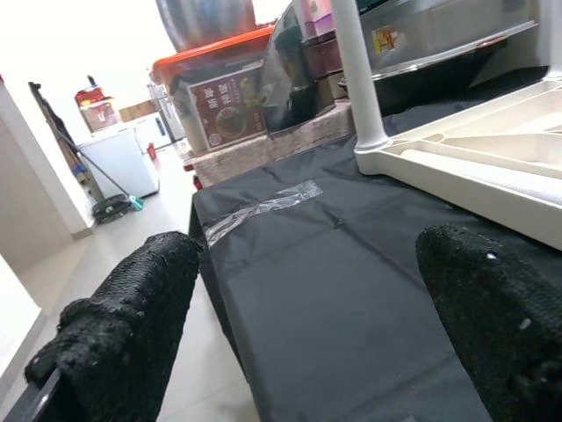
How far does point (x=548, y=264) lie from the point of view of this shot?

approximately 24.9 centimeters

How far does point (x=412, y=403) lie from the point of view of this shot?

approximately 19.1 centimeters

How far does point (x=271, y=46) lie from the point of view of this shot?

approximately 101.1 centimeters

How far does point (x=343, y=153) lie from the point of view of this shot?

approximately 63.7 centimeters

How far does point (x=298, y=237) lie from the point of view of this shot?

approximately 39.9 centimeters

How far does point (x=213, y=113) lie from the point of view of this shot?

approximately 102.8 centimeters

